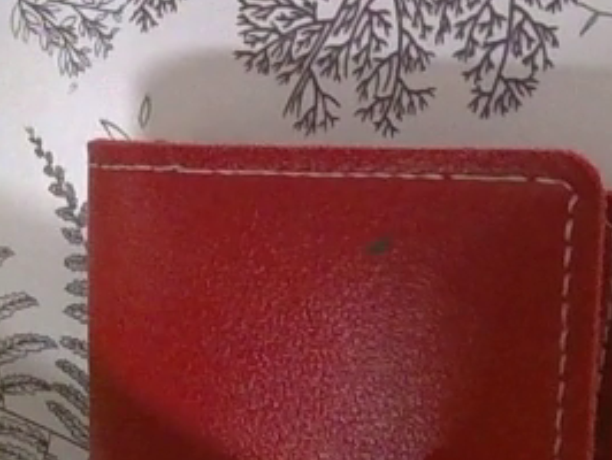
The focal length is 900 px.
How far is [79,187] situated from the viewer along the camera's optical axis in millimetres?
149

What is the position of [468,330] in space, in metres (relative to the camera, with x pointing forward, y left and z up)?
(0.099, -0.018, -0.011)

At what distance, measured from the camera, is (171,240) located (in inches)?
4.69

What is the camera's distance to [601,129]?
4.18 inches

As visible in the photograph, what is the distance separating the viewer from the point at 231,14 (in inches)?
5.17

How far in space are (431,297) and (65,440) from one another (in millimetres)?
82

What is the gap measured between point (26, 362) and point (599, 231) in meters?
0.105

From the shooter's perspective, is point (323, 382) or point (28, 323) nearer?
point (323, 382)

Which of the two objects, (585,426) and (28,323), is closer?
(585,426)

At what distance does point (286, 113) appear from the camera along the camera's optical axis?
0.128m

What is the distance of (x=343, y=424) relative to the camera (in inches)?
4.25

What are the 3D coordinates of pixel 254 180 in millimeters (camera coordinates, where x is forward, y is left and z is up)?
(112, 6, 6)

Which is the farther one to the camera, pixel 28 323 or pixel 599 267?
pixel 28 323

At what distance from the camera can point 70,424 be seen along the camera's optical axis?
15.4 cm

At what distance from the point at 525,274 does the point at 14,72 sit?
9.8 centimetres

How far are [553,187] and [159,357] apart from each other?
0.058 meters

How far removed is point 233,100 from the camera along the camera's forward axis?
0.434 feet

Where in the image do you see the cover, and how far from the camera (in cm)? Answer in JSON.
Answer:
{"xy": [304, 376], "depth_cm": 11.0}
